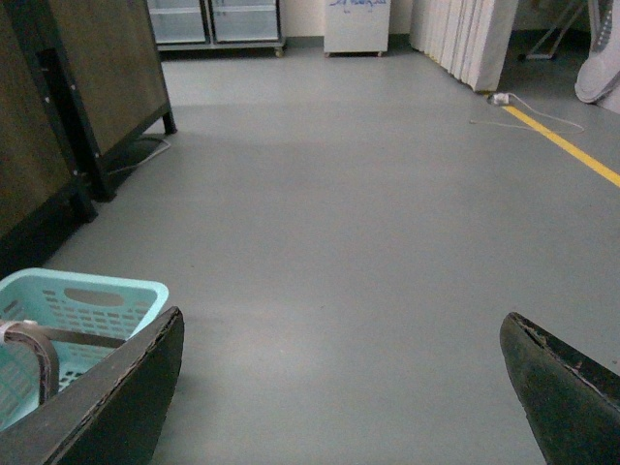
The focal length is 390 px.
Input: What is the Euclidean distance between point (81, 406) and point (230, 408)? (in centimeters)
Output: 65.2 cm
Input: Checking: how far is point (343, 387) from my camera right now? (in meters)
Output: 0.683 m
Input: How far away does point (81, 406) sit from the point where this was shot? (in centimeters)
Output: 6.6 cm
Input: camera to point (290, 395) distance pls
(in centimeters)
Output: 67.2 cm
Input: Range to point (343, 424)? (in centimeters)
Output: 63.1 cm
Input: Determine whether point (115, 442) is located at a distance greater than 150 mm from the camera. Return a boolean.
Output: false
